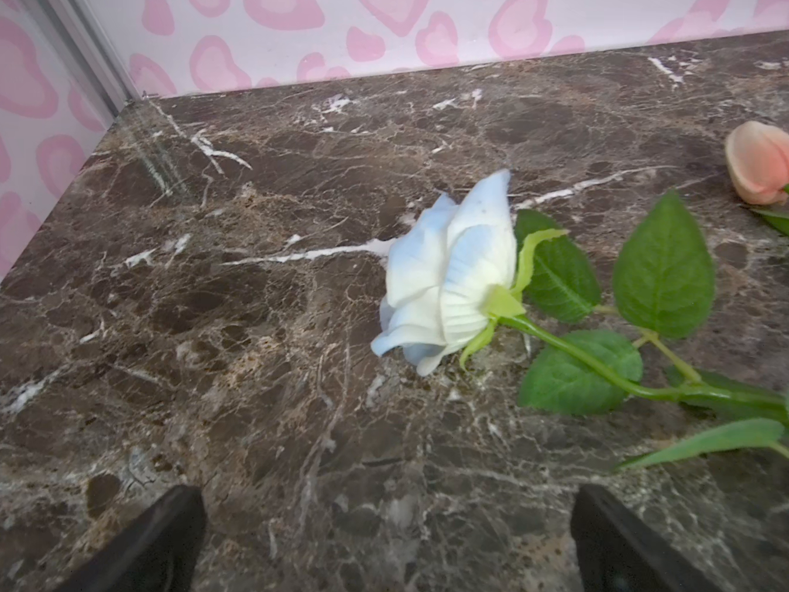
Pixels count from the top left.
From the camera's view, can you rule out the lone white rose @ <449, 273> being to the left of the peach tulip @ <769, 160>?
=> no
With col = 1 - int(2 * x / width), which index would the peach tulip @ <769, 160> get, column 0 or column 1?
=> column 0
